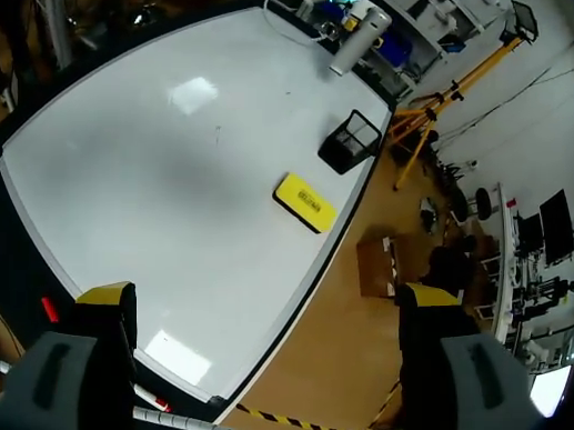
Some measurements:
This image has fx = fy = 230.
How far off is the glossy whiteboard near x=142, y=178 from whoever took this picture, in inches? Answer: 12.6in
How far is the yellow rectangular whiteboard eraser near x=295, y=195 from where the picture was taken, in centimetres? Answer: 37.8cm
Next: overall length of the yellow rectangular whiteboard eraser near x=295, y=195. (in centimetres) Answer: 11.2cm
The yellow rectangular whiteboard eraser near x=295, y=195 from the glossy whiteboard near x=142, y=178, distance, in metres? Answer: 0.244m
